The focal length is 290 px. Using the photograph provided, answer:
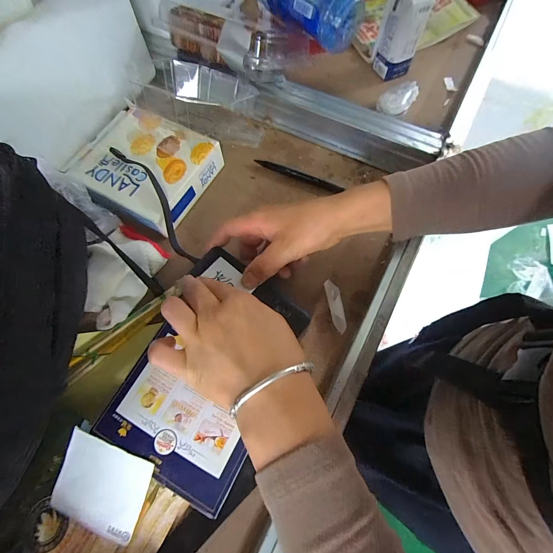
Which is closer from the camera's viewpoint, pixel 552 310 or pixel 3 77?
pixel 552 310

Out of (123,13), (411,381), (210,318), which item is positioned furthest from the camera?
(411,381)

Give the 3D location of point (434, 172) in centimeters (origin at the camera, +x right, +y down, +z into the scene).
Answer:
(14.3, -9.4, 25.9)

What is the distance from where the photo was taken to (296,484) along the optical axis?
152 mm

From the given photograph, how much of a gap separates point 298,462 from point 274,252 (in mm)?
169

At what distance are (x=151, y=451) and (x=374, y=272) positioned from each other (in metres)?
0.281

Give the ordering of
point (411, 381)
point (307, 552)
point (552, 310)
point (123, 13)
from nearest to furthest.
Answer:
point (307, 552) < point (552, 310) < point (123, 13) < point (411, 381)

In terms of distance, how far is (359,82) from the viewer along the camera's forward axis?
0.456m

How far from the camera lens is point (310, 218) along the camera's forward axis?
26.3 centimetres

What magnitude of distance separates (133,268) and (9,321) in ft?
0.451

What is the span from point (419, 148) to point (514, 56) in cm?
154.9

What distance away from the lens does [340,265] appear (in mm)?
341

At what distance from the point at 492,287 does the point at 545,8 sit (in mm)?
1174

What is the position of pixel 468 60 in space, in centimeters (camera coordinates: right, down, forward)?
(32.4, -36.5, 48.2)

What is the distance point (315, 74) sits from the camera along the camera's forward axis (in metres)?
0.473

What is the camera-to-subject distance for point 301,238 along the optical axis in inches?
10.39

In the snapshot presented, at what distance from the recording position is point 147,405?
0.242m

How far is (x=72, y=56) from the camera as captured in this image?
33.8 centimetres

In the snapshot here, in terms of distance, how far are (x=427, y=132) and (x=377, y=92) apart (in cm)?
13.2

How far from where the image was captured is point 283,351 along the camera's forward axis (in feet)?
0.647

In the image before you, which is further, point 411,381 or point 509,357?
point 411,381

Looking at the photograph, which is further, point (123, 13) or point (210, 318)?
point (123, 13)

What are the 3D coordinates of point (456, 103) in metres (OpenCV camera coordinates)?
(0.275, -0.264, 0.436)
